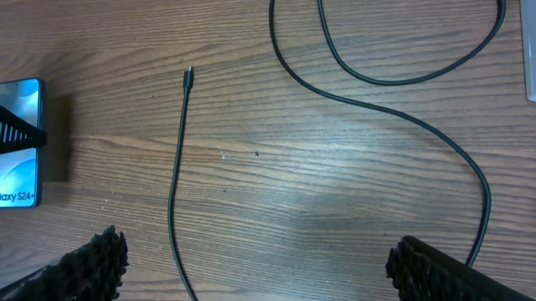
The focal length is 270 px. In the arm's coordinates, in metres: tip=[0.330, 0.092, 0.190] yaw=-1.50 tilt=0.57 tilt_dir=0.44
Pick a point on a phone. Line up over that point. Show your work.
Phone: pixel (21, 92)
Going straight down, the gripper lands at: (307, 200)
Gap right in the picture: about -0.344 m
Gap up in the picture: about 0.125 m
Picture right, in the arm's axes = (cos(yaw), sin(yaw)) = (cos(-1.50), sin(-1.50)) = (0.071, -0.997)
Picture up, in the arm's axes = (-sin(yaw), cos(yaw)) = (0.997, 0.071)
Move = gap right * picture right + gap up * picture up = -0.344 * (0.071, -0.997) + 0.125 * (0.997, 0.071) = (0.100, 0.352) m
Goal = tip + move = (0.330, 0.092) + (0.100, 0.352) = (0.430, 0.444) m
Distance to move = sqrt(0.100^2 + 0.352^2) = 0.366 m
Lined up before moving (within 0.02 m)? 0.366 >= 0.02, so no
